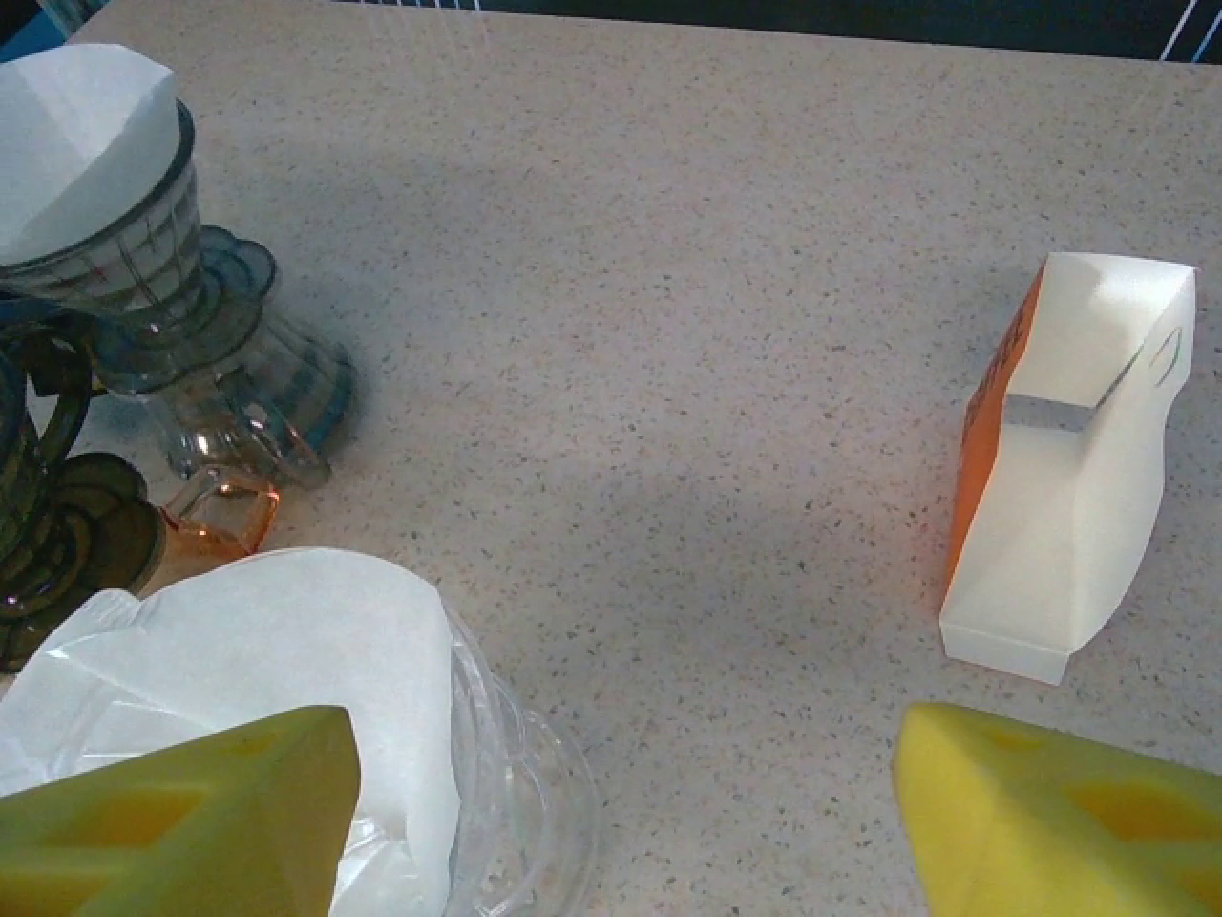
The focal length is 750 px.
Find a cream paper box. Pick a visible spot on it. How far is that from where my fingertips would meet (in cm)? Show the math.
Where the fingertips would meet: at (624, 744), depth ≈ 9.3 cm
Cream paper box: at (1058, 497), depth ≈ 34.6 cm
Forward = object depth − fingertip depth = 34.6 − 9.3 = 25.3 cm
Right of the fingertips ≈ 20.6 cm
Down from the fingertips ≈ -2.0 cm
Total distance = √(forward² + right² + down²) = √(25.3² + 20.6² + (-2.0)²) = 32.7 cm
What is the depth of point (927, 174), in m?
0.461
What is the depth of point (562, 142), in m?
0.514
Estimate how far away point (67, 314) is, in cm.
32.1
